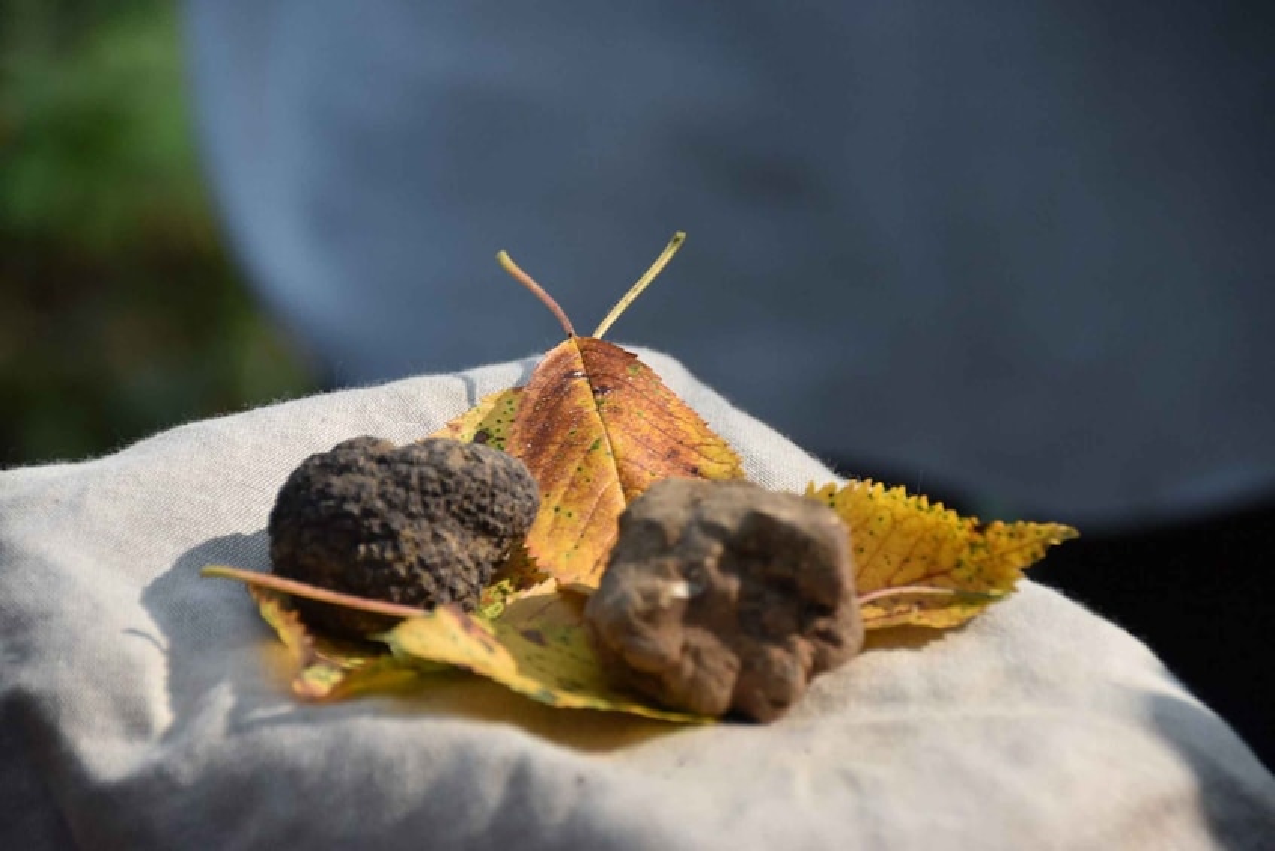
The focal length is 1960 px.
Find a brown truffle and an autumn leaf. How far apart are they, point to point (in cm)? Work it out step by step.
Brown truffle: pixel (726, 597), depth ≈ 26.9 cm
Autumn leaf: pixel (446, 642), depth ≈ 26.1 cm
Gap in the image plane ≈ 3.8 cm
Depth gap = 26.9 - 26.1 = 0.8 cm
Straight-line distance = sqrt(gap in the image plane^2 + depth gap^2) = sqrt(3.8^2 + 0.8^2) = 3.9 cm
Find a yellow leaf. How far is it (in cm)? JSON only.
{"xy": [524, 652], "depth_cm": 27.2}
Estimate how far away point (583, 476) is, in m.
0.319
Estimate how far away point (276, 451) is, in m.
0.338
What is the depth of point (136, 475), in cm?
32.1
